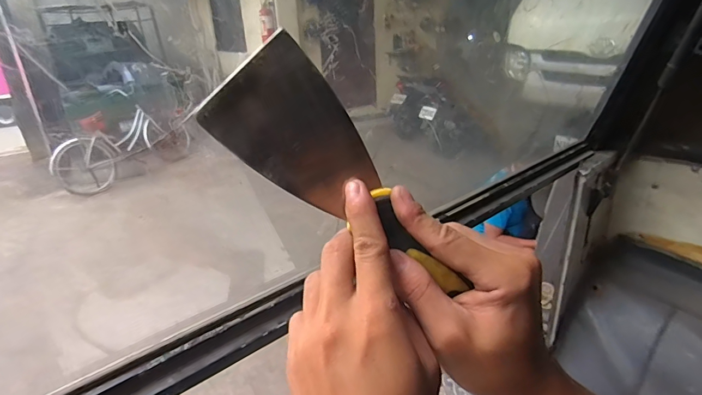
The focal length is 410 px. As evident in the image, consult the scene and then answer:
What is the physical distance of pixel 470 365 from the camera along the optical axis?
20.9cm

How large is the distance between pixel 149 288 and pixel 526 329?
779mm

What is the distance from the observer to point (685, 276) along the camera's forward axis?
779mm

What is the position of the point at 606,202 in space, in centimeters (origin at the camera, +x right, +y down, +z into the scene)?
(50.6, 0.9, 80.9)

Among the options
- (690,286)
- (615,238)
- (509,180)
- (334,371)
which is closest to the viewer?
(334,371)

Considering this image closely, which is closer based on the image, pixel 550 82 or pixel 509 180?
pixel 509 180

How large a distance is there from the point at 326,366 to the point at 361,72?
1.059 metres

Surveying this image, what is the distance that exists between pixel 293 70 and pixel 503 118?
2.747 ft

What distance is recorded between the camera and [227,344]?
1.087 ft

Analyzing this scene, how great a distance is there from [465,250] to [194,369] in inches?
9.17

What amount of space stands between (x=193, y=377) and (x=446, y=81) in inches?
35.90

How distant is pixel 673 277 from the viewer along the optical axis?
785 millimetres

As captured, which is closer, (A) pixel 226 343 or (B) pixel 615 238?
(A) pixel 226 343

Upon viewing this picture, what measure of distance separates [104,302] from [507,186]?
28.85 inches

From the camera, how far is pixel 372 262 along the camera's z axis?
20.3 cm

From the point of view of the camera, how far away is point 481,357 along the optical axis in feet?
0.673

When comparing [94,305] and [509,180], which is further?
[94,305]

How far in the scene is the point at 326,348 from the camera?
18.7 cm

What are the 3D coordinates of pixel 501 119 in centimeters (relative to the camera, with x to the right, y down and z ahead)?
(35.2, -18.2, 95.3)

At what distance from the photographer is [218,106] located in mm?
206

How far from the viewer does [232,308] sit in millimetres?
344

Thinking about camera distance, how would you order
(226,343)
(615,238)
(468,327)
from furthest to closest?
(615,238)
(226,343)
(468,327)

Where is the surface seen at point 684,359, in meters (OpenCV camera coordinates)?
(0.557, 0.270, 0.682)
